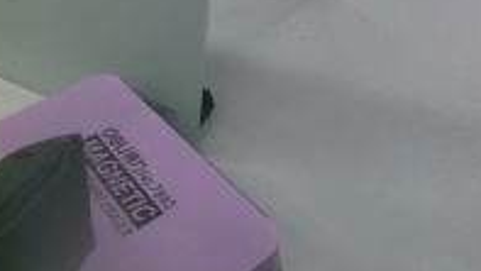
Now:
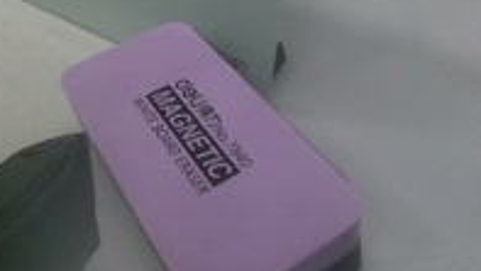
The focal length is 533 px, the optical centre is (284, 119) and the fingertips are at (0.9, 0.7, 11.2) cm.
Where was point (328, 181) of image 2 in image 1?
[246, 217]
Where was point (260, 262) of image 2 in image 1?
out of view
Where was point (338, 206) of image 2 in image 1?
[256, 239]
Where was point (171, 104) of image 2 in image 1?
[98, 152]
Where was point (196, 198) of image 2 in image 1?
[120, 241]
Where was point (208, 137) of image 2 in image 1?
[133, 182]
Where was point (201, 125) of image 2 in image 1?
[126, 171]
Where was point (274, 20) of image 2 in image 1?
[198, 68]
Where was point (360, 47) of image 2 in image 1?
[284, 91]
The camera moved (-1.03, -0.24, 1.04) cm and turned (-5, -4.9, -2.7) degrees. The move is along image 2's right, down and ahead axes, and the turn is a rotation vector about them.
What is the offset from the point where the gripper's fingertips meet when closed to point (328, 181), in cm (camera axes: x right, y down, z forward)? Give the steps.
In image 1: (246, 217)
Lens distortion: small
Without the rotation = (246, 217) rotated by (5, 4.9, 2.7) degrees = (288, 169)
Shift in x = 288 - 328 = -40 px
Pixels from centre = 288 - 284 = 4 px
Depth = (focal length × move right - pixels from centre × move ahead) / shift = (533 × (-1.03) - 4 × 1.04) / (-40) = (-548.99 - 4.16) / (-40) = -553.15 / (-40) = 13.8 cm
Right of the camera = (x - centre x) × depth / focal length = (328 - 284) × 13.8 / 533 = 1.1 cm
Down from the camera = (y - centre y) × depth / focal length = (181 - 119) × 13.8 / 533 = 1.6 cm
Offset = (right, down, depth) - fingertips = (1.1, 1.6, 13.8) - (0.9, 0.7, 11.2) = (0.2, 0.9, 2.6) cm
Between the fingers? no
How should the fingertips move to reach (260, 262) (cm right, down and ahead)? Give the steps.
In image 1: out of view, so can't triangulate
Depth by eye ≈ 12.6 cm
Right of the camera = (x - centre x) × depth / focal length = (260 - 284) × 12.6 / 533 = -0.6 cm
Down from the camera = (y - centre y) × depth / focal length = (262 - 119) × 12.6 / 533 = 3.4 cm
Offset = (right, down, depth) - fingertips = (-0.6, 3.4, 12.6) - (0.9, 0.7, 11.2) = (-1.5, 2.7, 1.4) cm
Between the fingers? no
